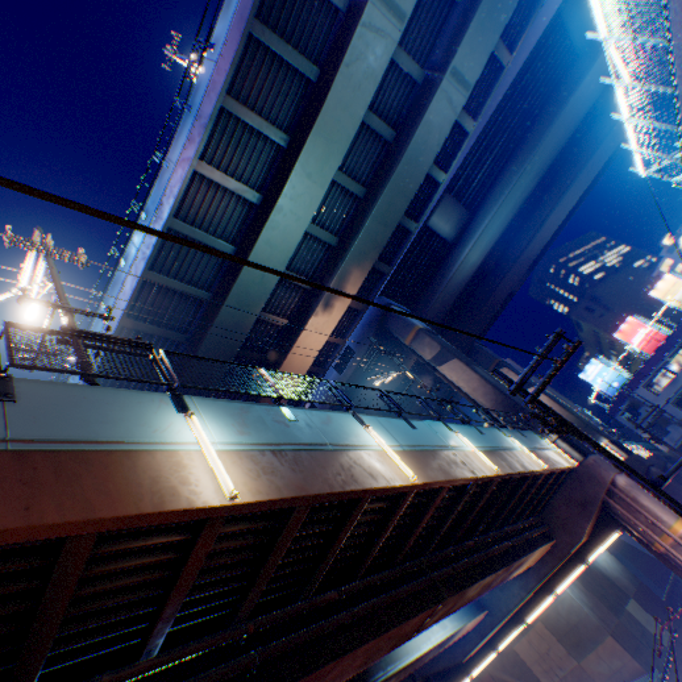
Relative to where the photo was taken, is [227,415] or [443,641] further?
[443,641]

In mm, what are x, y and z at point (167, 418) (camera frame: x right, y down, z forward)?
(-2826, 1268, 6785)

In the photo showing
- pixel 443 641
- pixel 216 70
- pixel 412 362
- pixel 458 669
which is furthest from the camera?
pixel 412 362

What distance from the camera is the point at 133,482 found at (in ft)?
17.4

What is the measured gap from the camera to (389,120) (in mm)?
22205

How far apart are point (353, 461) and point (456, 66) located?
20.2 meters

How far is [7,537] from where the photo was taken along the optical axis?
4.06 m

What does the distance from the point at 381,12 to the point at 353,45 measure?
5.30 feet

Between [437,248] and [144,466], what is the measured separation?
2937 cm

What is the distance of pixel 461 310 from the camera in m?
38.2

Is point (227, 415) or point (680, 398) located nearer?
point (227, 415)

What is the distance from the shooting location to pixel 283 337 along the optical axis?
83.4 ft

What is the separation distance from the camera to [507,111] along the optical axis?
28.6m

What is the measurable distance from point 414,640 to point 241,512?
598 inches

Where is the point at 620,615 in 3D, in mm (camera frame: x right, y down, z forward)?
(19996, 19658, 29050)

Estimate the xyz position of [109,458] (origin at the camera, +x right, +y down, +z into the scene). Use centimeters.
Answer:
(-305, 156, 545)

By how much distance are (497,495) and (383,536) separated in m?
6.90

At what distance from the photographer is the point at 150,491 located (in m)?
5.33

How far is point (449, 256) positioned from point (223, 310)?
18.9m

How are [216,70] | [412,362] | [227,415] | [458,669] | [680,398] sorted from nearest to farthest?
1. [227,415]
2. [216,70]
3. [458,669]
4. [412,362]
5. [680,398]

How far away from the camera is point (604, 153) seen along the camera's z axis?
3470 centimetres

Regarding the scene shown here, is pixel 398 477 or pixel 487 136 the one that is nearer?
pixel 398 477

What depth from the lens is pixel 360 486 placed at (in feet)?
26.8
